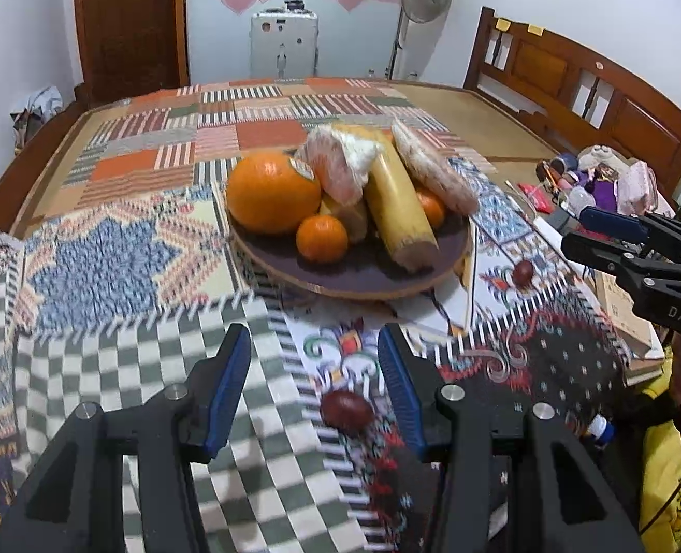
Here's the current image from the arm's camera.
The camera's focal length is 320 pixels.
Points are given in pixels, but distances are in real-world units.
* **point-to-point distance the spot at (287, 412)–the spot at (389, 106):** 110 centimetres
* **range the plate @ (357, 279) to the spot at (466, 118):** 117 centimetres
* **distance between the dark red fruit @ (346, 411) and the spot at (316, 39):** 178 centimetres
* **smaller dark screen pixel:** smaller dark screen not visible
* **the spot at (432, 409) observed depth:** 8 centimetres
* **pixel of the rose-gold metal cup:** can't see any rose-gold metal cup
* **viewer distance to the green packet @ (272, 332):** green packet not visible
